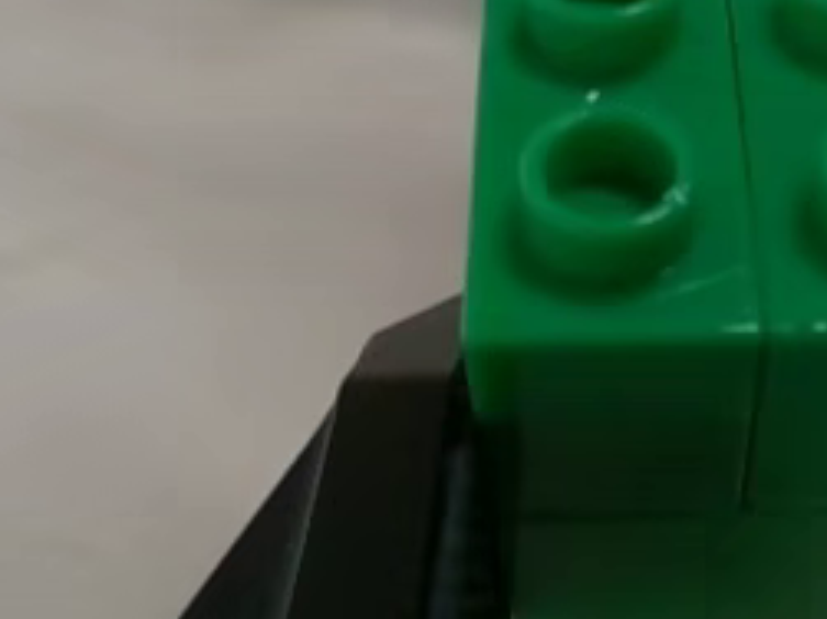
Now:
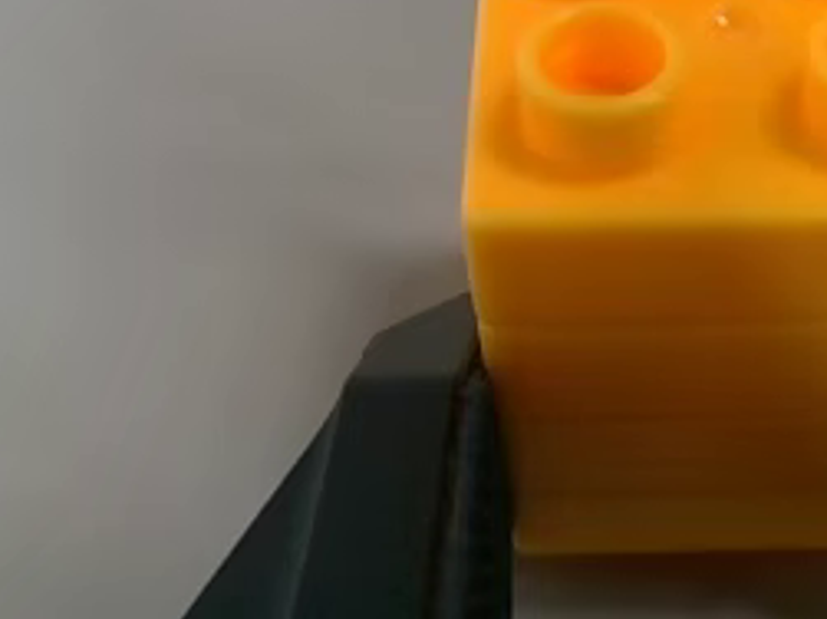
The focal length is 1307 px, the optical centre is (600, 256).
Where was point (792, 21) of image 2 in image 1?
moved
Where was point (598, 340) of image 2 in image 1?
moved
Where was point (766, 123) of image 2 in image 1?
moved
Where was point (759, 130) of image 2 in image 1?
moved
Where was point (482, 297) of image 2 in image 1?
moved
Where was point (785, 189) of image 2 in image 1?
moved
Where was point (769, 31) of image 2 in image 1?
moved
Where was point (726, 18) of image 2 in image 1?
moved
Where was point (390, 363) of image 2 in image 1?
on the gripper
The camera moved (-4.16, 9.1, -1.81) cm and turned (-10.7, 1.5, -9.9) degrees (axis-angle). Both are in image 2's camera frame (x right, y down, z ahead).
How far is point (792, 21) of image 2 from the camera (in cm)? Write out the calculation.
In image 1: it moved, so can't triangulate
Depth by eye ≈ 8.4 cm
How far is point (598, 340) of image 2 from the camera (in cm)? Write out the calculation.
In image 1: it moved, so can't triangulate
Depth by eye ≈ 8.1 cm
